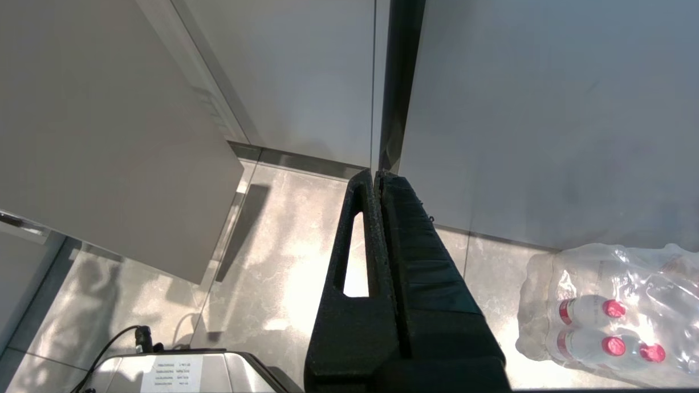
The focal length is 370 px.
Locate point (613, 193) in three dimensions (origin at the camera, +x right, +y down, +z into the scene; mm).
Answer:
(384, -5, 529)

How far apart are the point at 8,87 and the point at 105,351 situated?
2.264ft

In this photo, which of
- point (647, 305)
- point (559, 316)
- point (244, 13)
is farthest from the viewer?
point (559, 316)

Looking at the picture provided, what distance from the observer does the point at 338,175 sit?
902mm

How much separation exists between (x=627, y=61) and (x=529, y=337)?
648 millimetres

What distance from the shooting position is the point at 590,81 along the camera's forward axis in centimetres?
36.0

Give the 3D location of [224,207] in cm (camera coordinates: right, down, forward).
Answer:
(-28.2, 2.4, 82.0)

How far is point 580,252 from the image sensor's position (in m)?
0.743

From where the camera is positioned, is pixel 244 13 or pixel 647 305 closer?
pixel 244 13

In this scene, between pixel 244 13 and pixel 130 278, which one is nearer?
pixel 244 13

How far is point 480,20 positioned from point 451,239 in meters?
0.602

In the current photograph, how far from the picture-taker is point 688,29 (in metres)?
0.288

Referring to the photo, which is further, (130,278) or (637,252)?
(130,278)

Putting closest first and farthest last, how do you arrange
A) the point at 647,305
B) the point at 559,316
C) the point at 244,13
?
the point at 244,13, the point at 647,305, the point at 559,316

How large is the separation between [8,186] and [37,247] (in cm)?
56.1

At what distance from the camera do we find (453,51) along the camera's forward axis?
37.4cm

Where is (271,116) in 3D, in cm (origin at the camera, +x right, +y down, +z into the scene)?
(-16.0, -16.4, 74.4)

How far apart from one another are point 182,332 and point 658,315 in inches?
36.17

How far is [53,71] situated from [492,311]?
34.01 inches

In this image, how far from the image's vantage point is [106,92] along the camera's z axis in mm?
441

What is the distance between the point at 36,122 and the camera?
14.45 inches

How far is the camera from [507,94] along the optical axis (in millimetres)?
408

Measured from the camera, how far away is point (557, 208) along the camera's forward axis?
62.4 centimetres
